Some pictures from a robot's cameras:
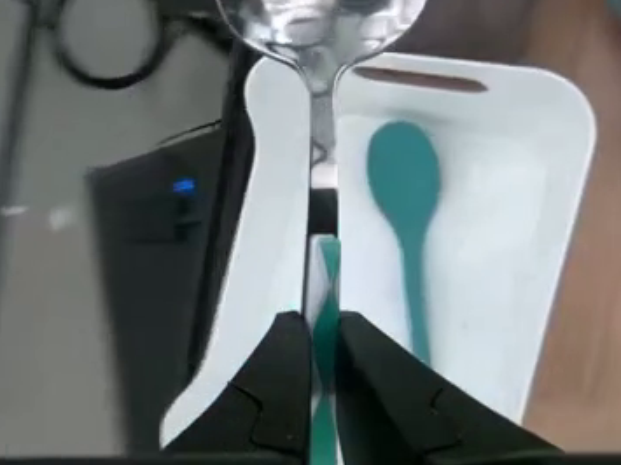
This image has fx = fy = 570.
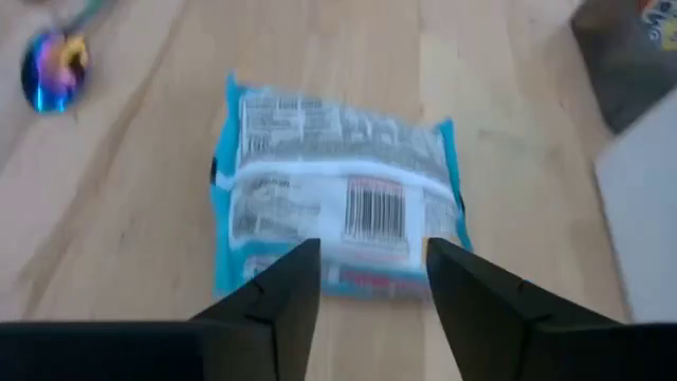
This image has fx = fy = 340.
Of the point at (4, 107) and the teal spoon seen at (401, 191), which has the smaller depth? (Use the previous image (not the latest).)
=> the teal spoon seen at (401, 191)
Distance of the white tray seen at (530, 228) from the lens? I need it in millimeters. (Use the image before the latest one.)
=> ~277 mm
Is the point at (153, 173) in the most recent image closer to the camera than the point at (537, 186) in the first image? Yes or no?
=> yes
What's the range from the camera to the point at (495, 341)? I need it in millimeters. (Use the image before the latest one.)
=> ~277 mm
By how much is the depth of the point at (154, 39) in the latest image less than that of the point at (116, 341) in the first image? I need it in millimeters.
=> 527 mm
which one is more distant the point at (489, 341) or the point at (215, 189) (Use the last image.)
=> the point at (215, 189)
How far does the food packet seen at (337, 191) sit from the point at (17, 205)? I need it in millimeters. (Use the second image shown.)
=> ~164 mm
